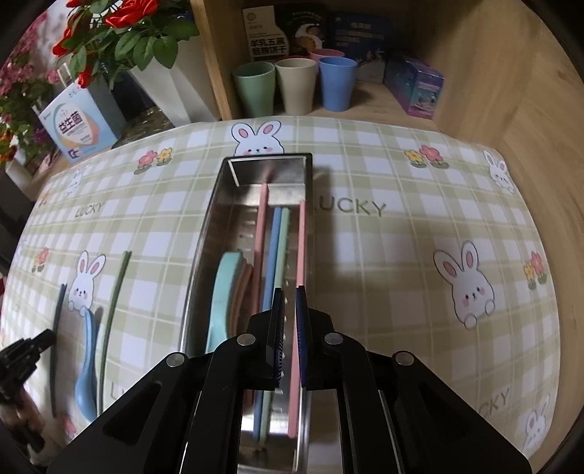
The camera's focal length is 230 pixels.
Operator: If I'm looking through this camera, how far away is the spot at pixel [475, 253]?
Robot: 199 millimetres.
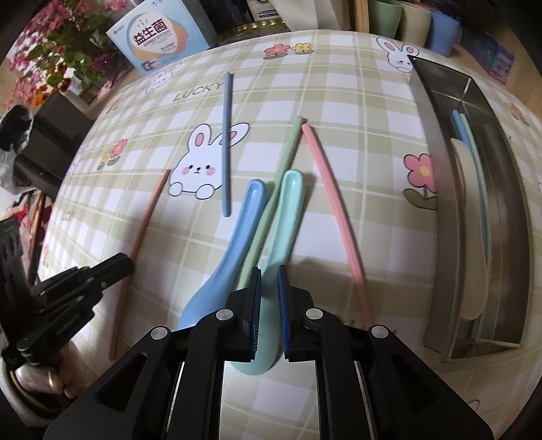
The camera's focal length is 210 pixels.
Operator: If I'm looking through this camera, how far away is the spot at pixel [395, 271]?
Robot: 120 millimetres.
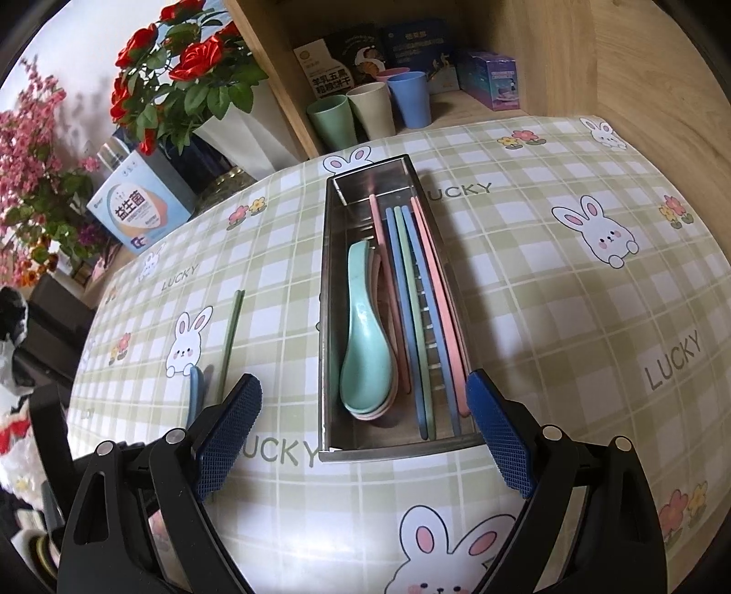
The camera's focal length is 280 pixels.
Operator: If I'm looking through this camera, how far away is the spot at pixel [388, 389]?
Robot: 165 millimetres.
